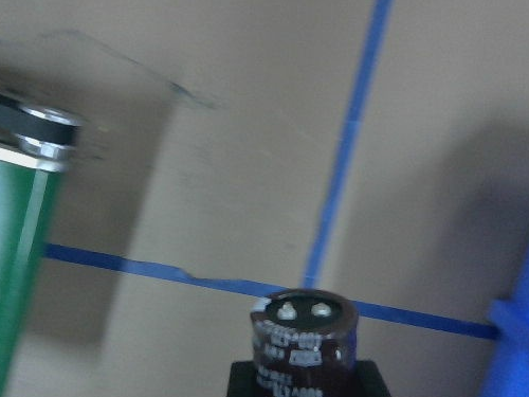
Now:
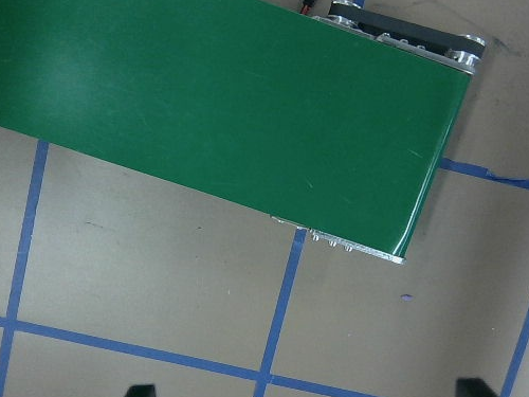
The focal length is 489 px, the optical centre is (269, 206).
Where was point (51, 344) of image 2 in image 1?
out of view
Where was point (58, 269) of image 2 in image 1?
out of view
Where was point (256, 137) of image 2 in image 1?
out of view
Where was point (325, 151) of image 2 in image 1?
out of view
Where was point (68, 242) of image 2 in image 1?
out of view
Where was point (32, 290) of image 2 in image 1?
out of view
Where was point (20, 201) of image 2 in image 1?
out of view
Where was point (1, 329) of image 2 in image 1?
out of view
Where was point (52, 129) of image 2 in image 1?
out of view
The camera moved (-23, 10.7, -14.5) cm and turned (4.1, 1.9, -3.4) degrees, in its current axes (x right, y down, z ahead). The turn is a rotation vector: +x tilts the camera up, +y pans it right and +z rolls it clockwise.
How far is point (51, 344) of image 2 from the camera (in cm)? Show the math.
Same point in image 1: out of view, so can't triangulate
Depth by eye ~ 47.0 cm
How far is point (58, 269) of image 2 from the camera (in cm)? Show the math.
Same point in image 1: out of view, so can't triangulate
Depth by eye ~ 46.0 cm
